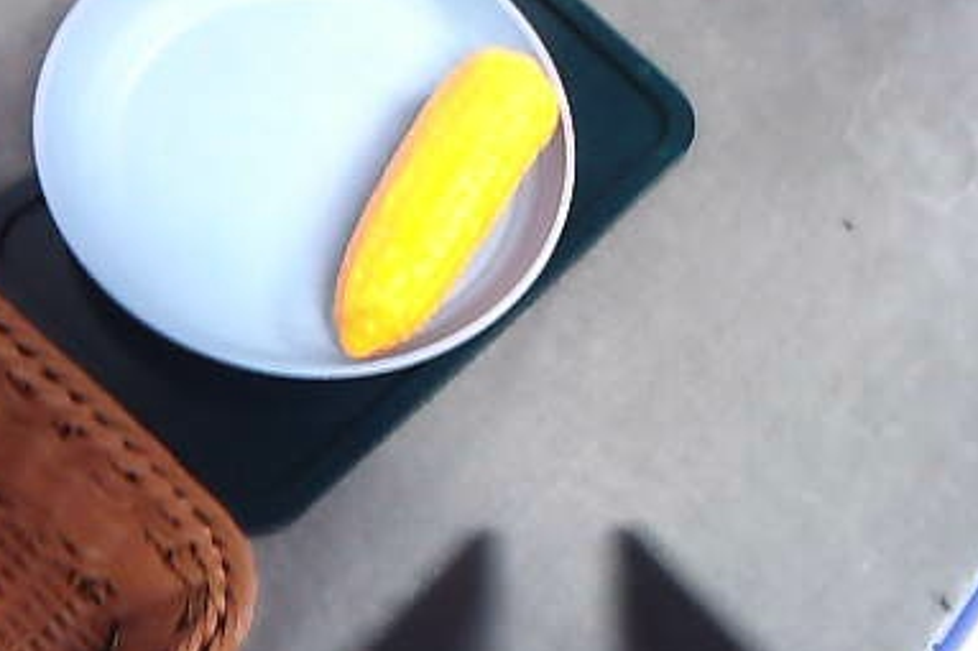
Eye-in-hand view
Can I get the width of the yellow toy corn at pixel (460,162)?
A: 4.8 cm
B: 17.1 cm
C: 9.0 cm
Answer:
A
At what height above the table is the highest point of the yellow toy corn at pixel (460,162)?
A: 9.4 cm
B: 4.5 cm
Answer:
B
